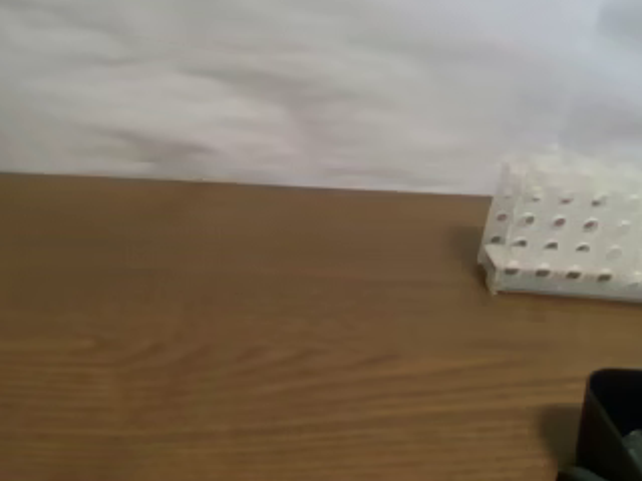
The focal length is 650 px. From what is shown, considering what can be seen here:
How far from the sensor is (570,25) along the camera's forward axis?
0.597 metres

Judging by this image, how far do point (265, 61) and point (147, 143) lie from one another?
5.28 inches

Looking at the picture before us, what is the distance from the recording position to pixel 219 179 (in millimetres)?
629

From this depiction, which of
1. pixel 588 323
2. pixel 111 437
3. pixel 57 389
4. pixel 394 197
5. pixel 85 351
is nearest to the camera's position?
pixel 111 437

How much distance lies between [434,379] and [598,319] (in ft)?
0.499

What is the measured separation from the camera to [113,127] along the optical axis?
1.944 feet

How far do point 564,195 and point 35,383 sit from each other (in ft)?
1.190

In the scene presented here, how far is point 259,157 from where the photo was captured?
622 mm

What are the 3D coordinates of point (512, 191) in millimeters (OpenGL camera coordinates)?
(132, 34, -484)

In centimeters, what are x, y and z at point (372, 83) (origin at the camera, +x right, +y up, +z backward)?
(4.3, 14.0, -60.1)

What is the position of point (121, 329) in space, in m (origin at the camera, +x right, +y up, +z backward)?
(-0.128, -0.057, -0.402)

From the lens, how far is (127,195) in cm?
57.6

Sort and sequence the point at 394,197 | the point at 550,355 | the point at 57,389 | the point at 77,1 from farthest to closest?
the point at 394,197
the point at 77,1
the point at 550,355
the point at 57,389

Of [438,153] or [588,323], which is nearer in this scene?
[588,323]

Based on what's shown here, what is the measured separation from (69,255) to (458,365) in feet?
0.951

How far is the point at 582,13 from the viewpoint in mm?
593

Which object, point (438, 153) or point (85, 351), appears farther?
point (438, 153)

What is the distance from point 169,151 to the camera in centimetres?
61.0

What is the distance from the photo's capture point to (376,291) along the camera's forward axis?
0.481 m

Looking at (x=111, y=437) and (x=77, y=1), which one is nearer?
(x=111, y=437)

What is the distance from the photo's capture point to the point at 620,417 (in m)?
0.361

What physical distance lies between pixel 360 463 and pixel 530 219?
0.751 ft

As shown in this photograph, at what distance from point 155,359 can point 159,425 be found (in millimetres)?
56
